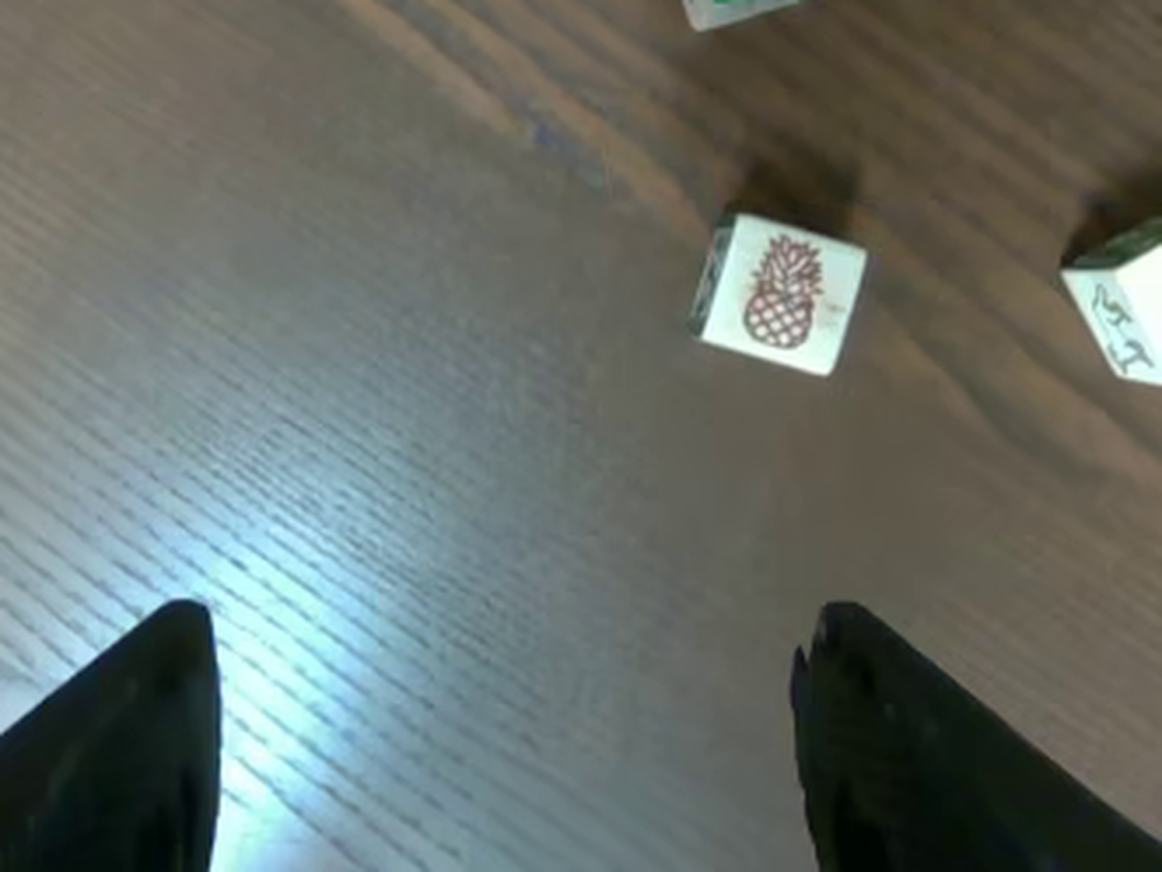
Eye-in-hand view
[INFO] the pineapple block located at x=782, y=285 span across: 3.4 cm
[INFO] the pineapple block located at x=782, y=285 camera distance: 25.1 cm
